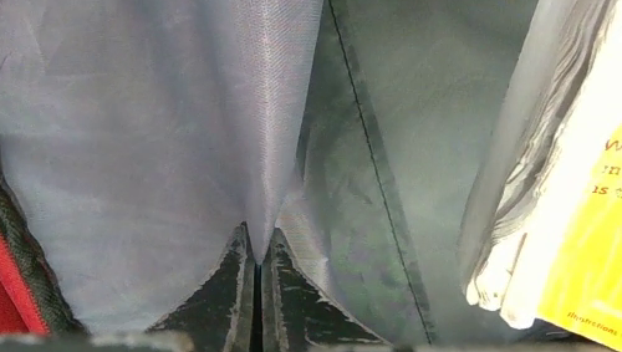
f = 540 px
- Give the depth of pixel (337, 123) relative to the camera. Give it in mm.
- The depth of pixel (337, 123) is 243 millimetres.
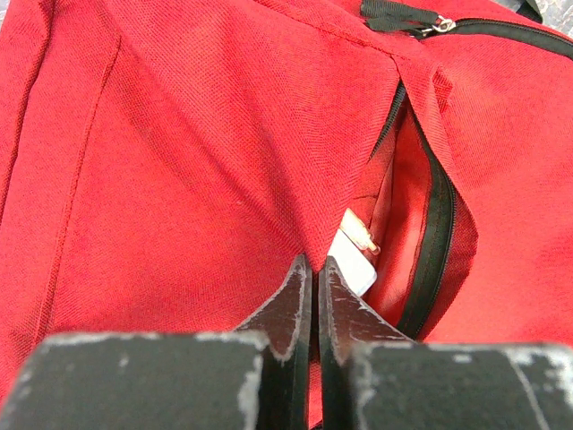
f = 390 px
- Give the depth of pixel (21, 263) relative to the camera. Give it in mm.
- The depth of pixel (21, 263) is 197 millimetres.
